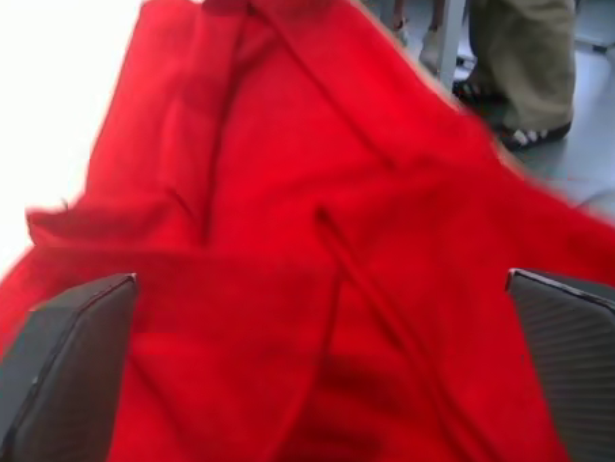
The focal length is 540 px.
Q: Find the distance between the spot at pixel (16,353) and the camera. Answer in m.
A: Estimated at 0.066 m.
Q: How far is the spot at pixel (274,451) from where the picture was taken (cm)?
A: 12.6 cm, roughly.
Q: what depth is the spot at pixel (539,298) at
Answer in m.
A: Maybe 0.096 m.
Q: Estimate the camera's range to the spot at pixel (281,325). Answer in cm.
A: Maybe 15.3 cm.
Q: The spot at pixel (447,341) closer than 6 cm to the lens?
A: no
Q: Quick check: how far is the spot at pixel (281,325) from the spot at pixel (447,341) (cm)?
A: Roughly 4.7 cm in a straight line.
